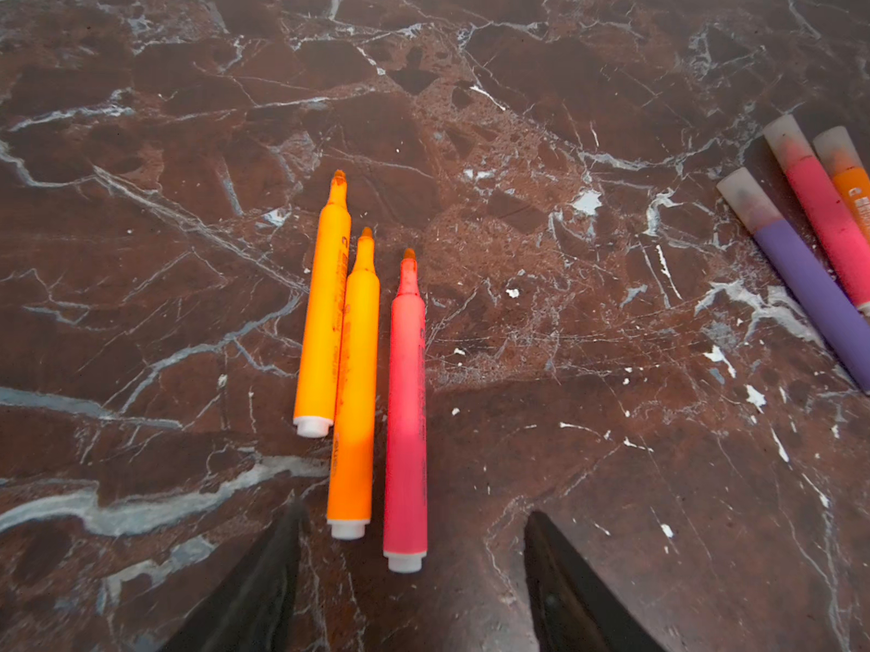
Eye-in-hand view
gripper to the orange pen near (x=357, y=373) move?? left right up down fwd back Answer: Left: 0.8 inches, up: 0.2 inches, forward: 2.4 inches
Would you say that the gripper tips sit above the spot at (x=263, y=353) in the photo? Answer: No
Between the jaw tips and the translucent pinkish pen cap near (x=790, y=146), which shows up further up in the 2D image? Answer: The translucent pinkish pen cap near (x=790, y=146)
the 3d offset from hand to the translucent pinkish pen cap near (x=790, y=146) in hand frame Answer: Right: 9.8 inches, up: 3.1 inches, forward: 7.8 inches
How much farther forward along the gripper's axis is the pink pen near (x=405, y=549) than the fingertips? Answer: About 0.8 inches
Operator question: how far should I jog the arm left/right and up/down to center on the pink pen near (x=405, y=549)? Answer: Left: 0.1 inches, down: 1.3 inches
